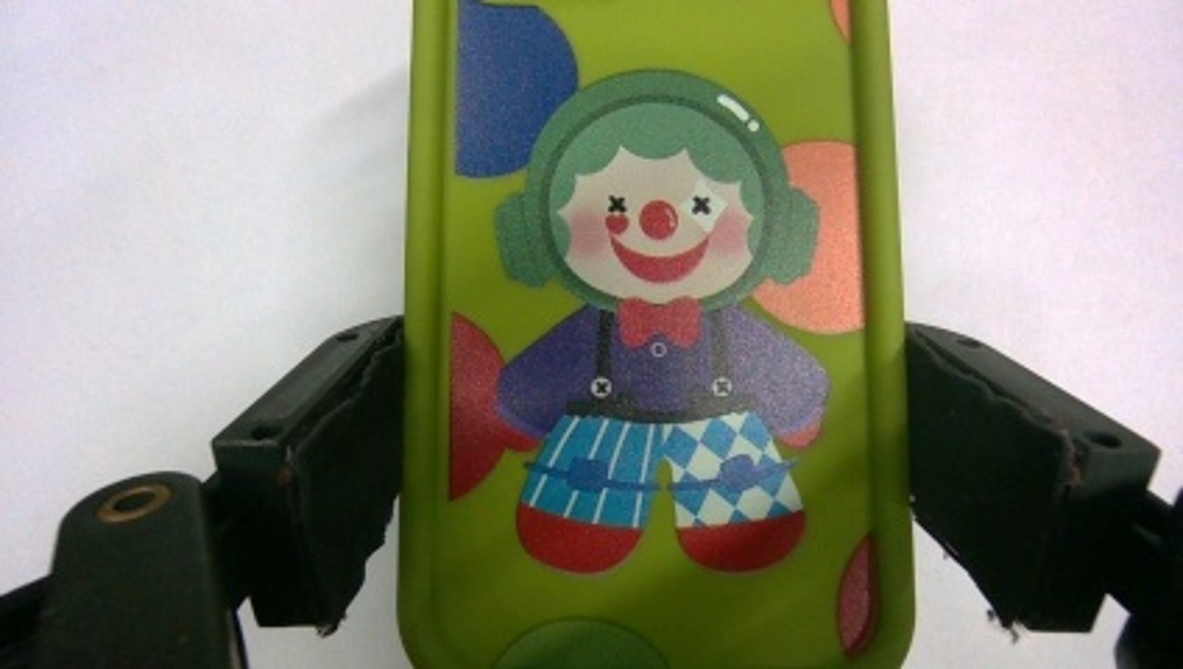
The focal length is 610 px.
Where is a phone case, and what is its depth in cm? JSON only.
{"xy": [659, 522], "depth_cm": 8.0}
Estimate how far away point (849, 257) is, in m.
0.08
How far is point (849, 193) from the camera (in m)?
0.08
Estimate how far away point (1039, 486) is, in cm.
6.1
